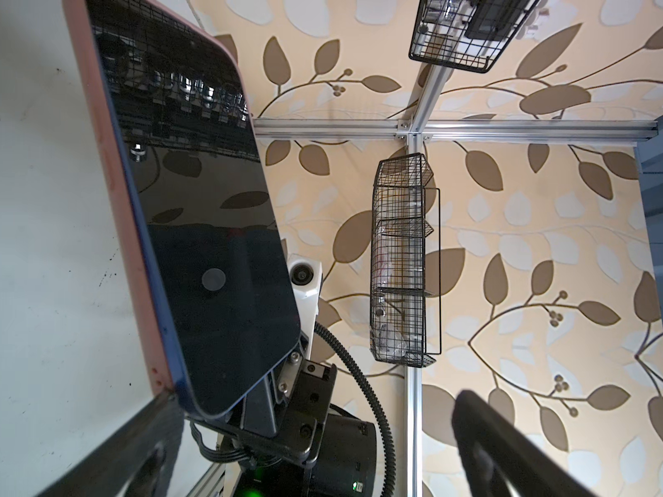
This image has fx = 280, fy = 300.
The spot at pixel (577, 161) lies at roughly 699 millimeters from the camera.
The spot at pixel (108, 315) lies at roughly 282 millimeters from the camera.
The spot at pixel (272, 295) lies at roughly 136 millimeters from the camera.
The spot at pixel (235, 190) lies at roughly 124 millimeters from the camera.
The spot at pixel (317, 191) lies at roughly 714 millimeters from the camera.
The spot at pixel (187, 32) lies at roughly 116 millimeters from the camera.
